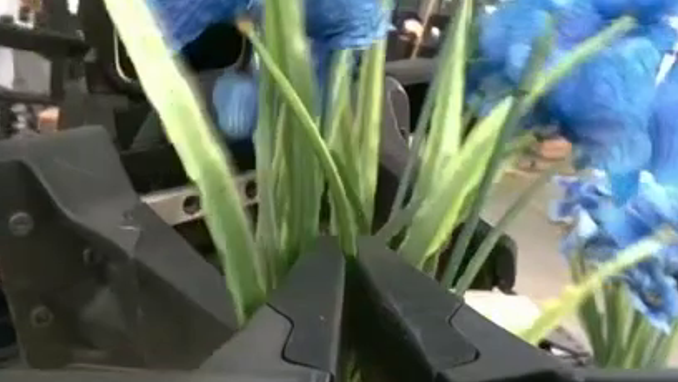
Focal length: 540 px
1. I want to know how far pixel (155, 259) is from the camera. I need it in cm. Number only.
10.8
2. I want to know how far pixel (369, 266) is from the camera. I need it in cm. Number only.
9.2
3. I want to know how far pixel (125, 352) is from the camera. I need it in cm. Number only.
11.9
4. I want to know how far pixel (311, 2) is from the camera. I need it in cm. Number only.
11.1
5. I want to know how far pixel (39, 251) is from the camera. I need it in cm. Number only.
11.8
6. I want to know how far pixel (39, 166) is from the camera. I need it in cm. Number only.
11.4
